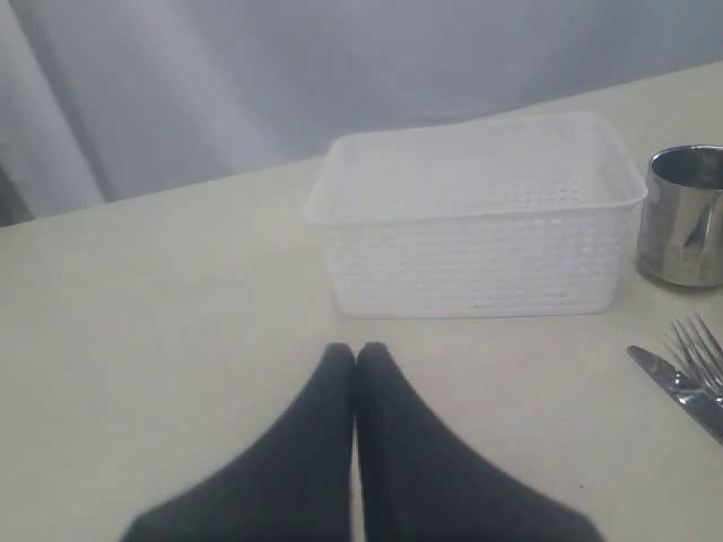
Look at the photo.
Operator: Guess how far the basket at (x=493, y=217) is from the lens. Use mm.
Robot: 340 mm
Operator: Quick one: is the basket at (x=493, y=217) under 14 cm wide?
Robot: No
